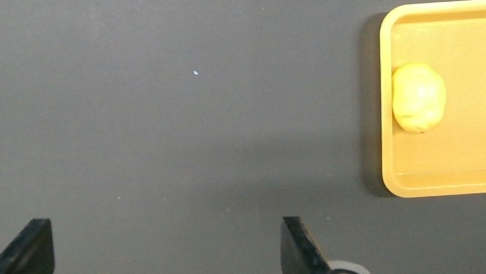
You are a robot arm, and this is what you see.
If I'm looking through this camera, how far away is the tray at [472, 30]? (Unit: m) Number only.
0.536
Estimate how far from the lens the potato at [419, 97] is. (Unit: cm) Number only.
49.9
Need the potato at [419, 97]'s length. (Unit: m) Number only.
0.090
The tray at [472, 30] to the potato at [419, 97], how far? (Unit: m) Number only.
0.137
